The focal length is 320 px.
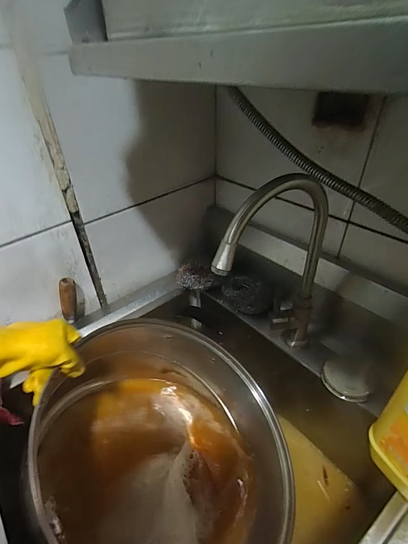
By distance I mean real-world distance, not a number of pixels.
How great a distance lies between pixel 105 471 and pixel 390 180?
2.254ft

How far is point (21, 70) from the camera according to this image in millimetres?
438

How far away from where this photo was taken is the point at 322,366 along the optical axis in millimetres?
553

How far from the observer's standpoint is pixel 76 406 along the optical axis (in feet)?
1.891

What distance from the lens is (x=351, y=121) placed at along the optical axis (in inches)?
19.58

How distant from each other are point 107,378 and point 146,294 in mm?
204

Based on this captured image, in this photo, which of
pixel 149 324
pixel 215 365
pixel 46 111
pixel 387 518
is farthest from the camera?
pixel 215 365

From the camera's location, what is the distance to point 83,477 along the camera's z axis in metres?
0.512

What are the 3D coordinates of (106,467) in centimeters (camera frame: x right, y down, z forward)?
(-17.8, 35.6, 53.9)

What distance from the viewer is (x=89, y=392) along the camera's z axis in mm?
599

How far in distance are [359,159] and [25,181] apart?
525 mm

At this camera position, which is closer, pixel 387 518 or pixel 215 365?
pixel 387 518

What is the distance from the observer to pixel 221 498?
530 millimetres

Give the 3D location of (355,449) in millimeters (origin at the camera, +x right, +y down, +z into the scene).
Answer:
(284, 335, 594)

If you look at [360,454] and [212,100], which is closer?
[212,100]

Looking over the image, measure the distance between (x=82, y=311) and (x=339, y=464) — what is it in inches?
24.02

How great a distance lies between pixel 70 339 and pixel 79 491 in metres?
0.281

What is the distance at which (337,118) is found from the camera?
50.4 centimetres

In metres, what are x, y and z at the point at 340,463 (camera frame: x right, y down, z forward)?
(0.266, 0.377, 0.615)

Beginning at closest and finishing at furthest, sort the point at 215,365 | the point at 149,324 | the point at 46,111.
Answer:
the point at 46,111 → the point at 149,324 → the point at 215,365

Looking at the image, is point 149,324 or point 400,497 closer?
point 400,497

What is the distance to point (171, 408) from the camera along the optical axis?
649 millimetres

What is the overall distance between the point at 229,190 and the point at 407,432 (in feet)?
1.849
